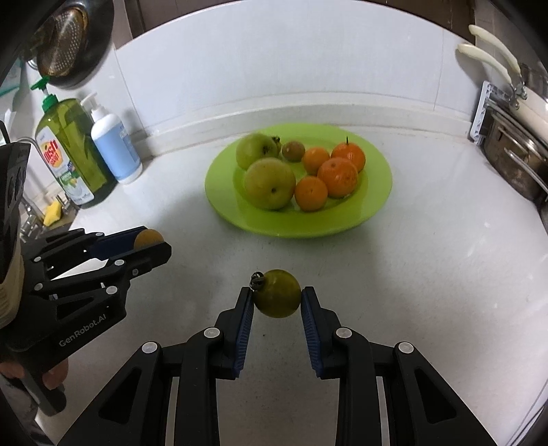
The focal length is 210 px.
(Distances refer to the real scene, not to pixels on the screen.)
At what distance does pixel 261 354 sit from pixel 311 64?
391 millimetres

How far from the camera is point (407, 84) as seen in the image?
26.2 cm

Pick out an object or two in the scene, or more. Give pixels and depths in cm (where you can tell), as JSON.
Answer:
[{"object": "green dish-soap bottle", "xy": [69, 151]}, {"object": "white-and-blue pump bottle", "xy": [114, 147], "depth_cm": 25.1}, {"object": "dark stem", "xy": [257, 281], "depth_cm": 11.5}, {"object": "small brown fruit", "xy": [293, 151], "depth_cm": 24.9}, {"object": "yellow sponge", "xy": [53, 213]}, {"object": "brownish-yellow round fruit", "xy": [147, 237], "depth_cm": 14.6}]

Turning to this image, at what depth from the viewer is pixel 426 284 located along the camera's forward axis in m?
0.152

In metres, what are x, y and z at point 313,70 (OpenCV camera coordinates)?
(0.061, -0.272, 0.265)

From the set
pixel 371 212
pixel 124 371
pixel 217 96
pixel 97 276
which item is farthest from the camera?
pixel 217 96

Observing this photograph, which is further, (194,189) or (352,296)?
(194,189)

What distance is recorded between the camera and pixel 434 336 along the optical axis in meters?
0.123

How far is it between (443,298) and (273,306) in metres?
0.155

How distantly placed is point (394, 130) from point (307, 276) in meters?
0.342

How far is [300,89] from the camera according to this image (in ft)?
0.965

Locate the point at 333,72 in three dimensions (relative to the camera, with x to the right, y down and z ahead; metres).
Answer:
(0.094, -0.275, 0.266)

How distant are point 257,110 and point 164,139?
0.608ft

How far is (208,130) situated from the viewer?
13.11 inches

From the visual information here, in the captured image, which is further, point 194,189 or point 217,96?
point 217,96

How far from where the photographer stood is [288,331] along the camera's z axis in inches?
5.81

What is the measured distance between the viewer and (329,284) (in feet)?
0.548

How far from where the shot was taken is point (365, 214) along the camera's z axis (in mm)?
182
